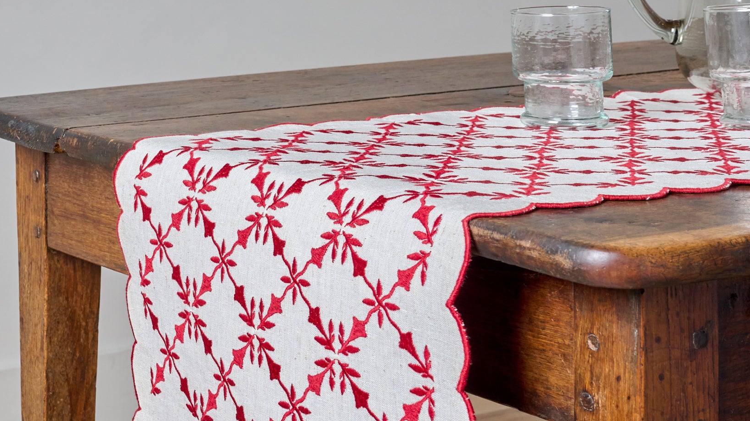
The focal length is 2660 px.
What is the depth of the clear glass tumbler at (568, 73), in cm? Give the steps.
Edges: (561, 5), (561, 126)
Actual size ≈ 9.4 cm
Apparent size = 126 − 5 = 121 px
Depth = focal length × actual size / apparent size = 2660 × 9.4 / 121 = 206.6 cm
